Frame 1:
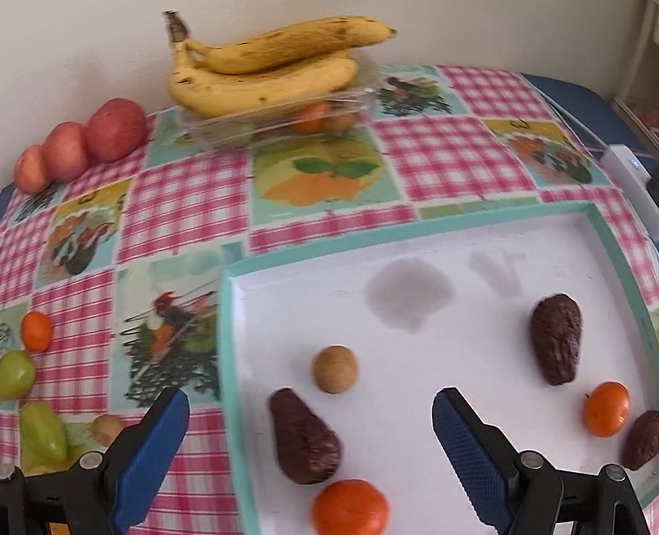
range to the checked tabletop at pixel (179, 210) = 261 millimetres.
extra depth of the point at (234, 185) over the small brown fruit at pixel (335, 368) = 100 millimetres.
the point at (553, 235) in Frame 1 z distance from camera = 224 millimetres.
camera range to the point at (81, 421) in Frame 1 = 179 millimetres.
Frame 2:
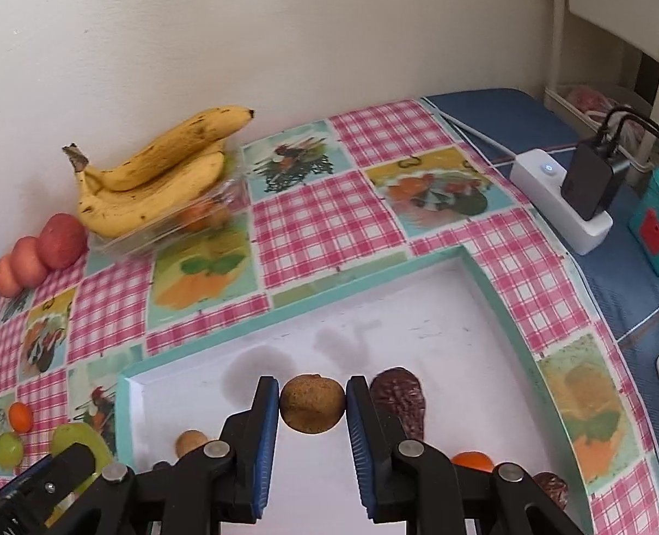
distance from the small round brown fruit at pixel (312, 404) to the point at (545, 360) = 188 millimetres.
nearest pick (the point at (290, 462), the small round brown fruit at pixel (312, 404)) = The small round brown fruit at pixel (312, 404).
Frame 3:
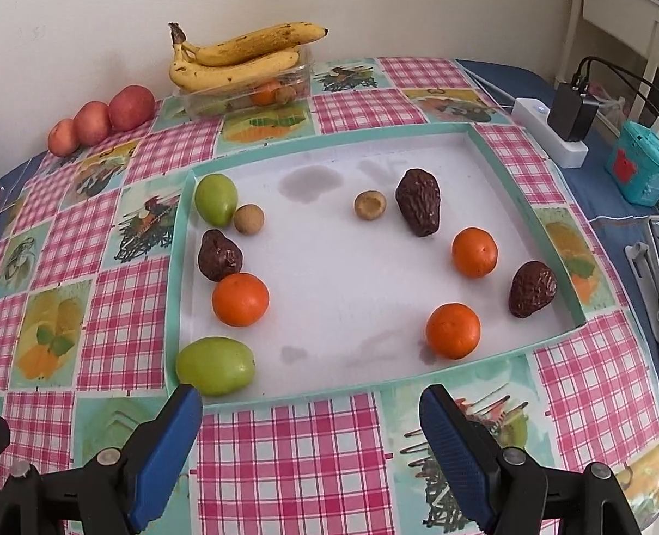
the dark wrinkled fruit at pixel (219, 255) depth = 230 millimetres.
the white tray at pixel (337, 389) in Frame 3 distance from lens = 194 millimetres.
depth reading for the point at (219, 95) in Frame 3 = 361 millimetres.
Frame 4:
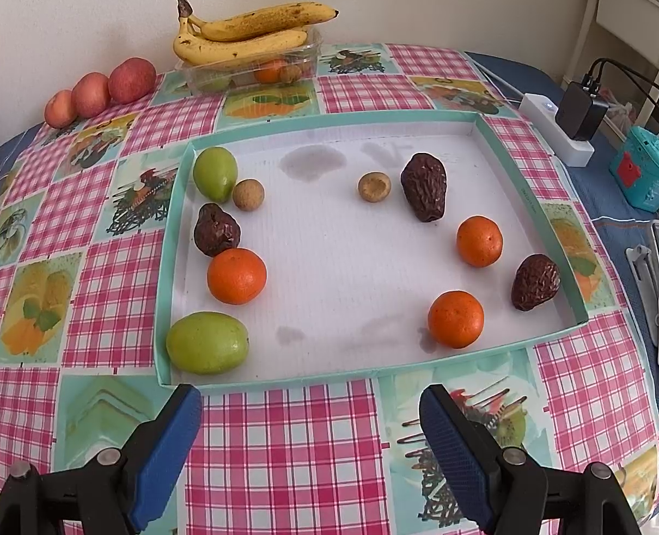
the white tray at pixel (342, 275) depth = 232 millimetres.
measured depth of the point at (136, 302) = 228 millimetres.
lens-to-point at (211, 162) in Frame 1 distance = 296 millimetres.
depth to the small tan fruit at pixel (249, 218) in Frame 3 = 263 millimetres.
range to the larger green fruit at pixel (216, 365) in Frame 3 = 186 millimetres.
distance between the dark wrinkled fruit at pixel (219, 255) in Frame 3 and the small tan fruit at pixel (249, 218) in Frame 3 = 47 millimetres.
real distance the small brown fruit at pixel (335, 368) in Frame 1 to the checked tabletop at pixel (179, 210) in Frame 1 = 189 millimetres.
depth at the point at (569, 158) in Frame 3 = 307 millimetres.
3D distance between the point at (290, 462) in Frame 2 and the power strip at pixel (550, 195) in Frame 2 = 310 millimetres.
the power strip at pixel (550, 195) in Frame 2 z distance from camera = 256 millimetres.
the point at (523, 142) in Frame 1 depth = 289 millimetres.
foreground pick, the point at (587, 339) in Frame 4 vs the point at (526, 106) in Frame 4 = The point at (587, 339) in Frame 4.
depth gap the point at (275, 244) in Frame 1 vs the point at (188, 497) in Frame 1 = 81 millimetres.
